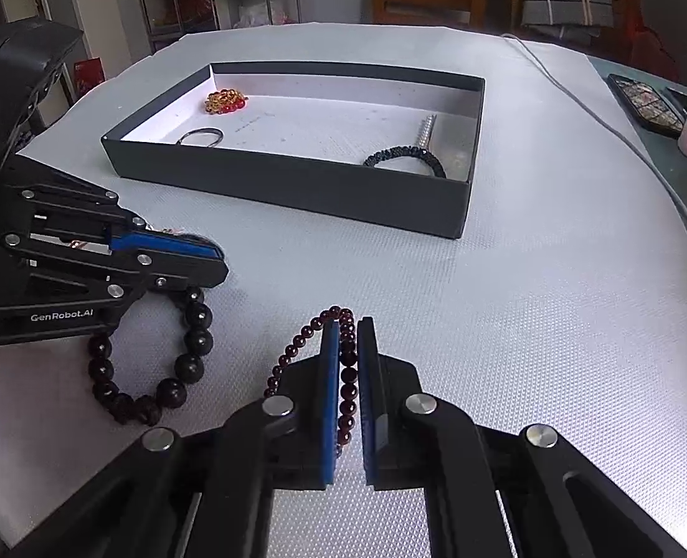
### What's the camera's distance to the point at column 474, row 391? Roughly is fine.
It's 6 inches away.

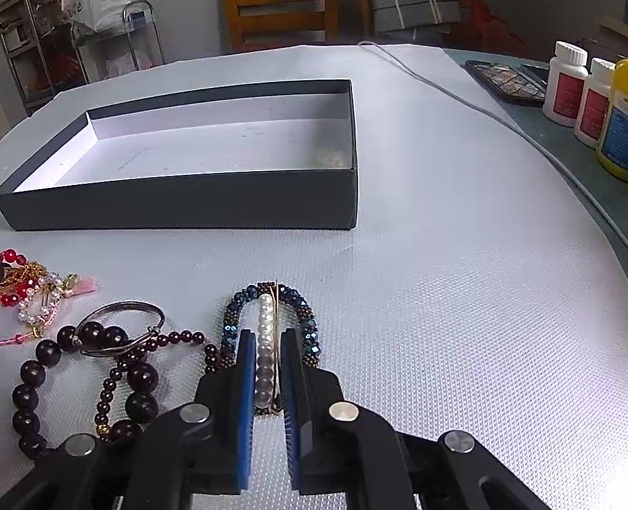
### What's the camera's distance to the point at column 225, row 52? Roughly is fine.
It's 49 inches away.

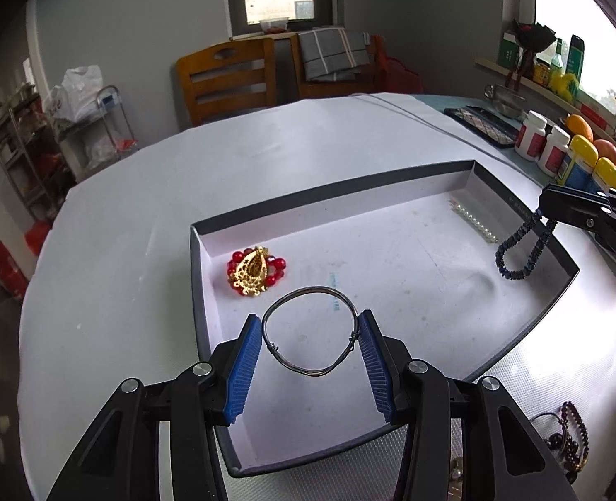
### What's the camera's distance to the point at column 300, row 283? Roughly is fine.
It's 7 inches away.

